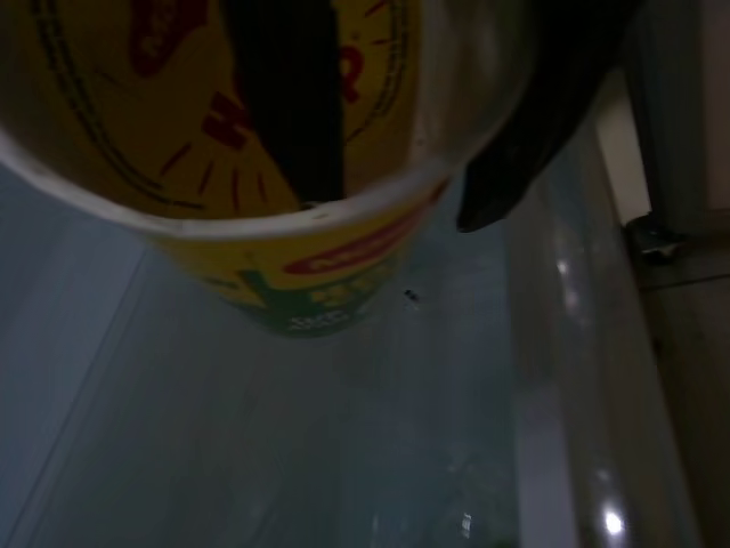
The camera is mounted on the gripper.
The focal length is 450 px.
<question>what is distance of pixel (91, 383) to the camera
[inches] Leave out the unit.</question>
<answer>11.3</answer>
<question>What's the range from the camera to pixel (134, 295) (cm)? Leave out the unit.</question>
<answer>31.3</answer>
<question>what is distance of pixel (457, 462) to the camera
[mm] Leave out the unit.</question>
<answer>311</answer>
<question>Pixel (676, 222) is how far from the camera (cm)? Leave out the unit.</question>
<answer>35.4</answer>
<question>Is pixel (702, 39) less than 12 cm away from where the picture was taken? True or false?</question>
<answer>false</answer>
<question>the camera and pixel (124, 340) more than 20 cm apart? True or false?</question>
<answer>true</answer>
